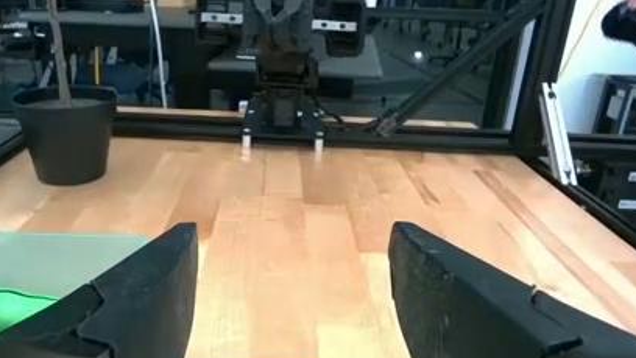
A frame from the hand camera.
estimated depth of the point at <97, 271> (metres): 0.333
distance to the point at <455, 3> minus distance to the point at <298, 128> (metres): 2.903
additional distance the point at <28, 38> beyond the point at <55, 315> (metres): 1.834
the point at <607, 340> distance to camera (metres): 0.064
lens-to-point at <195, 53> distance (metres): 1.060
3D distance between the point at <298, 128> and the point at <607, 340> (metres): 0.709
